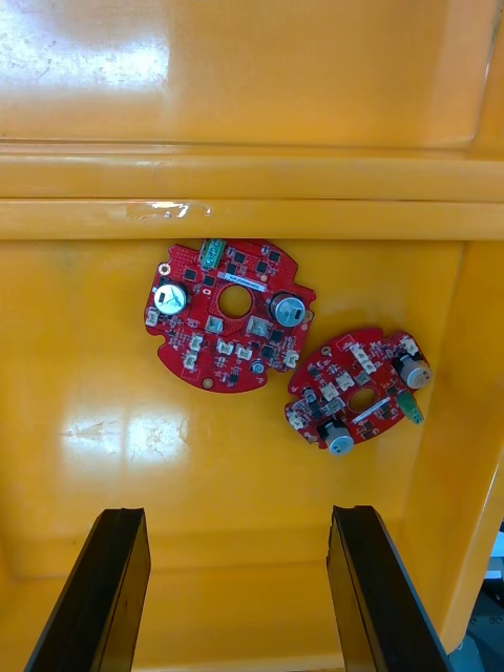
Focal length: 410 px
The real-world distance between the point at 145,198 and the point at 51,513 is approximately 0.249 metres.
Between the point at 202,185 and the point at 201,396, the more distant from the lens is the point at 201,396.
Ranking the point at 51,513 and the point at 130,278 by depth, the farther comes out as the point at 51,513.
